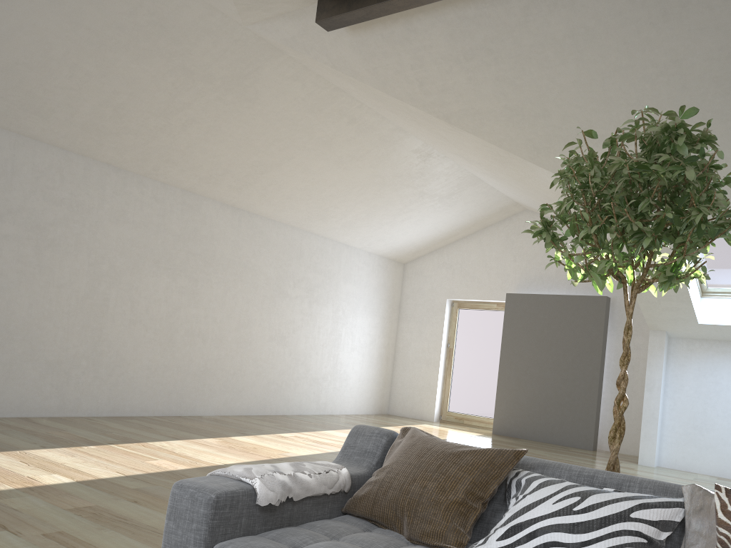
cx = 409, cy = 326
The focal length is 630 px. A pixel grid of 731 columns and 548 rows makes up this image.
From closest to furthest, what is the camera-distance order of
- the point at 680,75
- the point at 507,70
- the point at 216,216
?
the point at 680,75 → the point at 507,70 → the point at 216,216

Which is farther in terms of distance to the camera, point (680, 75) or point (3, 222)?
point (3, 222)

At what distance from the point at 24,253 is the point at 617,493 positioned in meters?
6.41

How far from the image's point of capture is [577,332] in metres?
9.38

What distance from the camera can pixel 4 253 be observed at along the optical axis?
6.15 metres

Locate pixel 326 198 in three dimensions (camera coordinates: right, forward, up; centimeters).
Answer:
(-113, 867, 176)

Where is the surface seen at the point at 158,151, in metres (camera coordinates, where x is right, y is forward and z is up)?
(-2.74, 6.91, 1.91)

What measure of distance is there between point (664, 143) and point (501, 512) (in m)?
1.33

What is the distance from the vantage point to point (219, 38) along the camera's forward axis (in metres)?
5.54

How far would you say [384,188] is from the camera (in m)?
8.73

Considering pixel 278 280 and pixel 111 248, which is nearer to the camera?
pixel 111 248

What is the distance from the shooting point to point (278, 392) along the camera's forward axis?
364 inches

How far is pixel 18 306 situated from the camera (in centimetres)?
628

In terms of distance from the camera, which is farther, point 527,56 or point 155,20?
point 155,20

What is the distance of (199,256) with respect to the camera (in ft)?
26.2

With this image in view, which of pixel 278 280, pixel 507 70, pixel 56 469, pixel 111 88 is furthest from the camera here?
pixel 278 280

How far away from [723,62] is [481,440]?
5754mm

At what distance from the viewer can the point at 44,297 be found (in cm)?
647

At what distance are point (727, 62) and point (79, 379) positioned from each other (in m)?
6.68

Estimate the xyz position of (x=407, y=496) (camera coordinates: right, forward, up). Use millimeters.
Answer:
(-7, 2035, -545)

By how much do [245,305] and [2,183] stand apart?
3250 millimetres

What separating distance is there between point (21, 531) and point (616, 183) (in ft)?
9.85

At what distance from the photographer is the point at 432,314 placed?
11.2m
